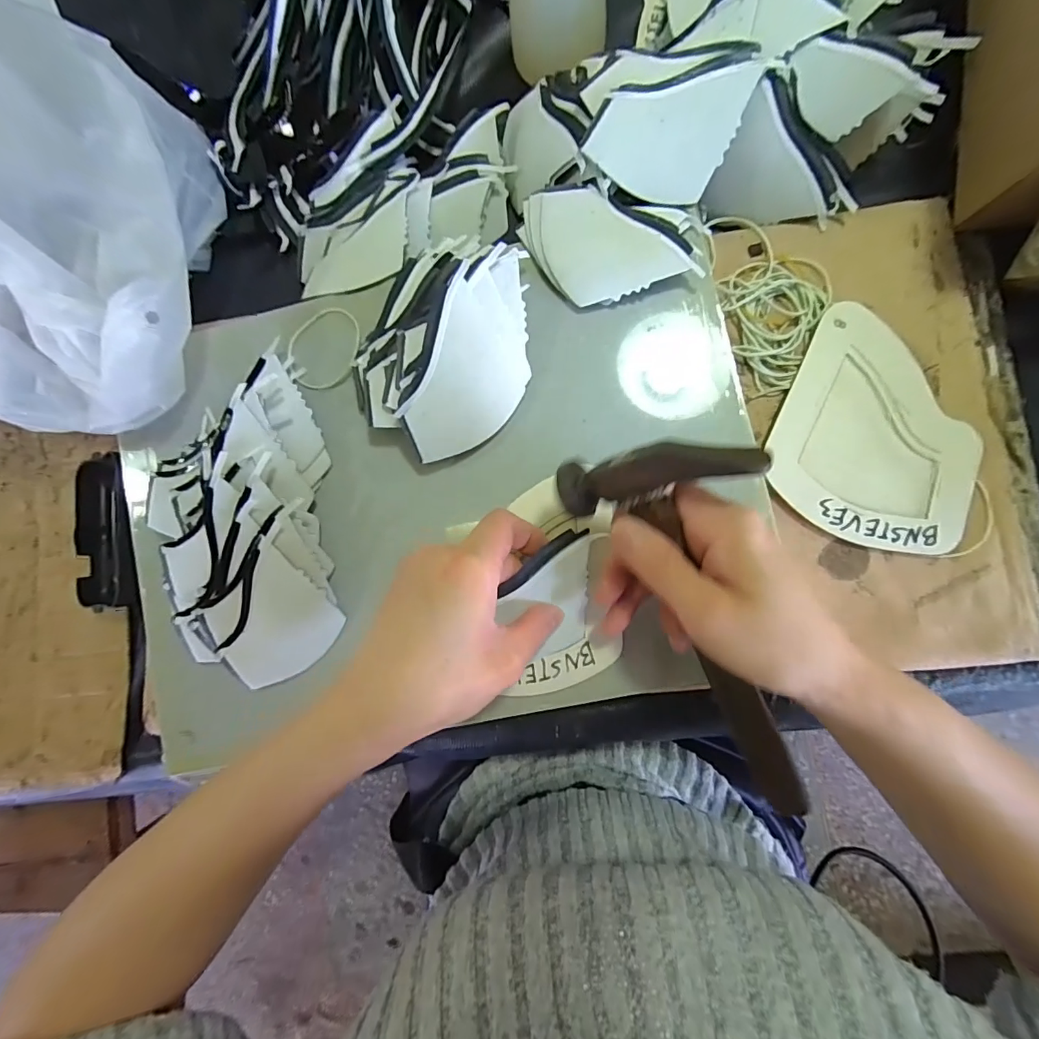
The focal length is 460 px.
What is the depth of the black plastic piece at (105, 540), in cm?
34.5
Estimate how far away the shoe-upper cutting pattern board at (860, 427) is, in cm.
27.5
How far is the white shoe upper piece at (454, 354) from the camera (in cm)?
26.8
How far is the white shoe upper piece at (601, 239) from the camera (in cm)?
27.5
